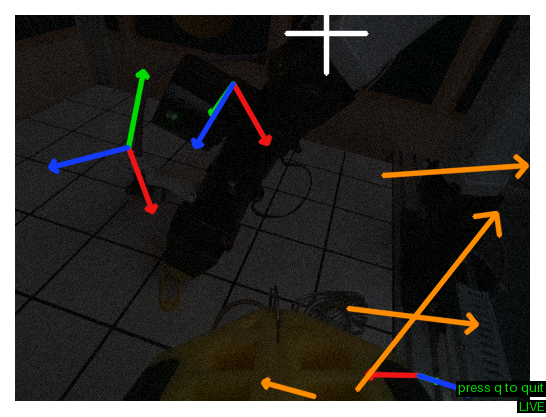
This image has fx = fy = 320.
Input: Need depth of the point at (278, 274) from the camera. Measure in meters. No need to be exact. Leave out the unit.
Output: 0.42
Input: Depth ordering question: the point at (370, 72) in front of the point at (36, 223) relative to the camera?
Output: Yes.
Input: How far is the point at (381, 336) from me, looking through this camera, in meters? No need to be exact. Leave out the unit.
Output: 0.37
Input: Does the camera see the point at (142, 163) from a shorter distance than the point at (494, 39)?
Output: Yes.
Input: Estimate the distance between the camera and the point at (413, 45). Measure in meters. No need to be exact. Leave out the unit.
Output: 0.58
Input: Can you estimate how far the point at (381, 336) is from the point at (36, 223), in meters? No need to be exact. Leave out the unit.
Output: 0.46
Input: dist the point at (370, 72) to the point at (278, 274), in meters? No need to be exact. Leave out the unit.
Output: 0.26
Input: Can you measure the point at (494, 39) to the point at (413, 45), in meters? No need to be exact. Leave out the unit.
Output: 0.13
